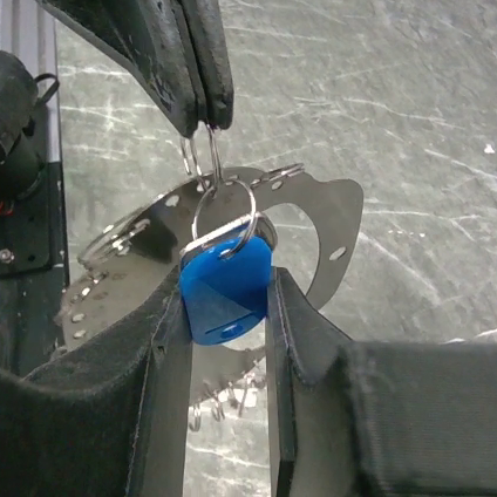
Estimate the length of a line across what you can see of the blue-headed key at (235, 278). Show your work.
Actual size ≈ 2.2 cm
Edges: (179, 278), (270, 278)
Size in the image = 270 − 179 = 91 px
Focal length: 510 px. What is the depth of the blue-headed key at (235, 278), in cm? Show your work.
Distance from the camera = focal length × actual size / size in the image = 510 × 2.2 / 91 = 12.3 cm
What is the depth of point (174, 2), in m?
0.11
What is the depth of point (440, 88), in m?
0.57
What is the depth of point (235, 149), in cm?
52.1
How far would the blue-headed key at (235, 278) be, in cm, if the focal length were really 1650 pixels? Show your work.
Distance from the camera = focal length × actual size / size in the image = 1650 × 2.2 / 91 = 39.9 cm
